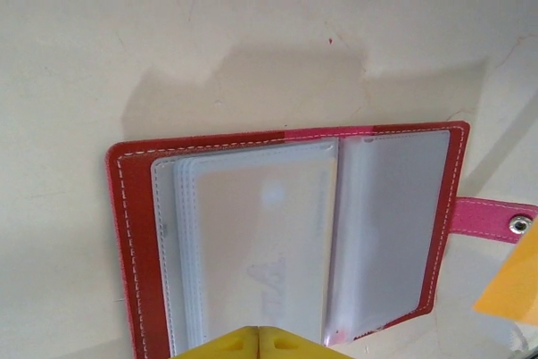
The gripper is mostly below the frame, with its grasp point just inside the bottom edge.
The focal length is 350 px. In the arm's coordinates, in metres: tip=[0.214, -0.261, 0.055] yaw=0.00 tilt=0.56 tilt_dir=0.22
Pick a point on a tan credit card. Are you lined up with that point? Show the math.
Tan credit card: pixel (265, 212)
Going straight down, the gripper lands at: (212, 294)
Error right in the picture ≈ 0.020 m
Error up in the picture ≈ 0.026 m
Picture right, in the arm's axes = (cos(yaw), sin(yaw)) = (cos(0.00), sin(0.00)) = (1.000, 0.000)
Picture up, in the arm's axes = (-sin(yaw), cos(yaw)) = (0.000, 1.000)
Move = error right × picture right + error up × picture up = 0.020 × (1.000, 0.000) + 0.026 × (0.000, 1.000) = (0.020, 0.026) m
Target = tip + move = (0.214, -0.261) + (0.020, 0.026) = (0.234, -0.235) m
Distance to move = √(0.020² + 0.026²) = 0.033 m
Lined up (within 0.02 m)? 0.033 ≥ 0.02, so no
